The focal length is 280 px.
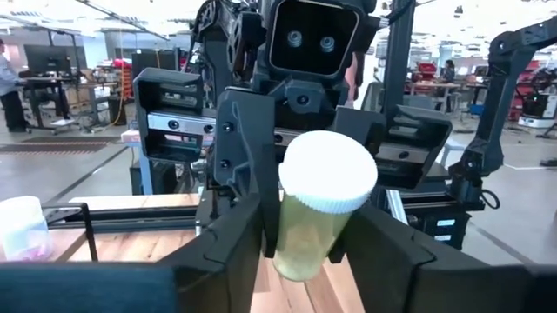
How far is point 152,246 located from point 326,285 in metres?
0.335

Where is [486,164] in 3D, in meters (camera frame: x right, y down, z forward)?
(0.470, 0.014, 0.637)

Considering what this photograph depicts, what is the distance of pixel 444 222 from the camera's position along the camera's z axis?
0.678 m

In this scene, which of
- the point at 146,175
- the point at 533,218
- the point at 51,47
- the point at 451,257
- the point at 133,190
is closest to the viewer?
the point at 451,257

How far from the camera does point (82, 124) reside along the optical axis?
4.769m

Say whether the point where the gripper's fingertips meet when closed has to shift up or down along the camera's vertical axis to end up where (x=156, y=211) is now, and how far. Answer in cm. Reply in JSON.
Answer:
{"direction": "down", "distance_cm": 10.1}

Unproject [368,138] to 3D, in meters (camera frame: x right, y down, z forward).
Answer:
(0.048, -0.011, 0.153)

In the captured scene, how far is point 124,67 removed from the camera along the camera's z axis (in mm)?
4158

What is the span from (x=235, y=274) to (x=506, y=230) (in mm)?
2734

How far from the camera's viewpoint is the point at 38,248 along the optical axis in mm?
281

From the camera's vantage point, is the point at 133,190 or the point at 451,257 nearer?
the point at 451,257

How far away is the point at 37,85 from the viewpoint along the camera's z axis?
4085 millimetres

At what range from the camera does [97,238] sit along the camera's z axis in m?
0.564

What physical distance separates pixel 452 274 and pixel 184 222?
0.615 metres

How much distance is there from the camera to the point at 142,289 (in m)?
0.035

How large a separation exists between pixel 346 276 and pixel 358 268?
0.421 m

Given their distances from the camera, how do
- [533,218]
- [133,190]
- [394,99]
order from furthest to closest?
[533,218] → [133,190] → [394,99]

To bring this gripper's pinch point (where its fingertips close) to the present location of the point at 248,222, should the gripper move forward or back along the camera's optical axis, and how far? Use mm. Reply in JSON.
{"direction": "back", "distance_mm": 31}

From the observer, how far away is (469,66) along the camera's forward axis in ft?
13.452

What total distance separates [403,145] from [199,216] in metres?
0.522

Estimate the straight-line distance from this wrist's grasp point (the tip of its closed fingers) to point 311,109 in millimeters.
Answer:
74

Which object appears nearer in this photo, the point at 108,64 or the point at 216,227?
the point at 216,227

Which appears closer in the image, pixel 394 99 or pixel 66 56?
pixel 394 99

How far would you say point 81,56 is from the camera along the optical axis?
13.266 ft

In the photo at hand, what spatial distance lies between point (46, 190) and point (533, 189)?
4834 millimetres

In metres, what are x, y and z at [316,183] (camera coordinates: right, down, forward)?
(0.010, 0.007, 0.079)

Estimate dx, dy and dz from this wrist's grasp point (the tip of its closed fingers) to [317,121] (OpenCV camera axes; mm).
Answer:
(12, -42, 59)
